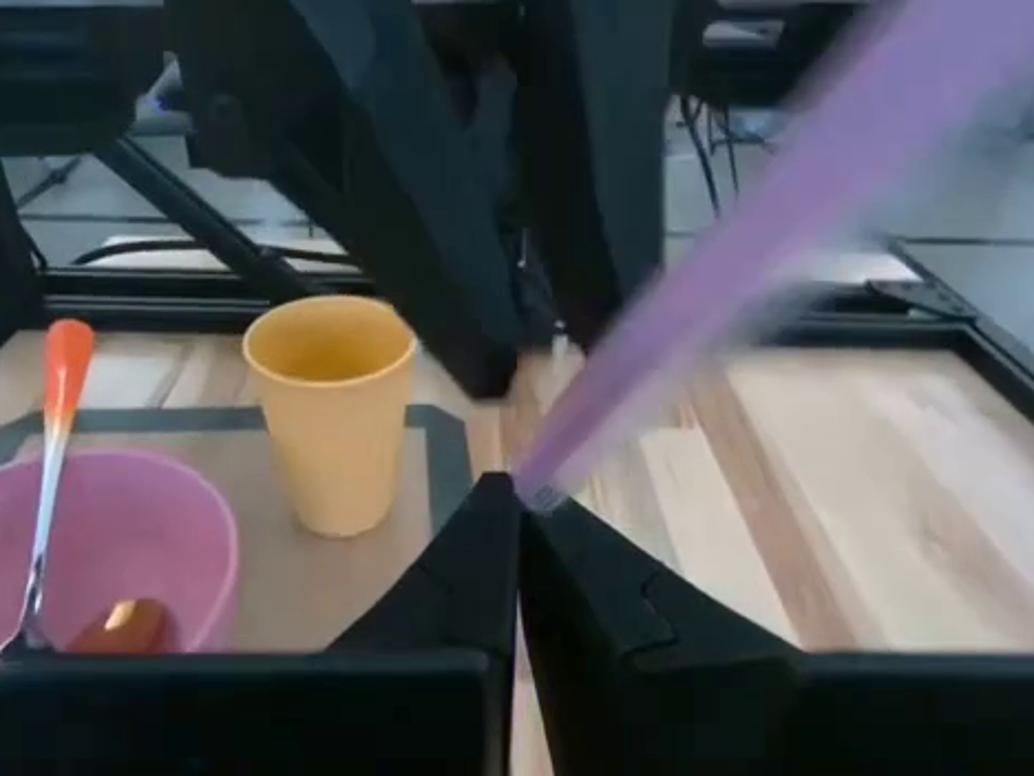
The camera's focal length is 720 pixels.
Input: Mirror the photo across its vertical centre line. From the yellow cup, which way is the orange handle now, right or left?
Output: right
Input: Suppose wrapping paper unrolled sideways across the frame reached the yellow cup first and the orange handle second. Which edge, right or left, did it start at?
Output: right
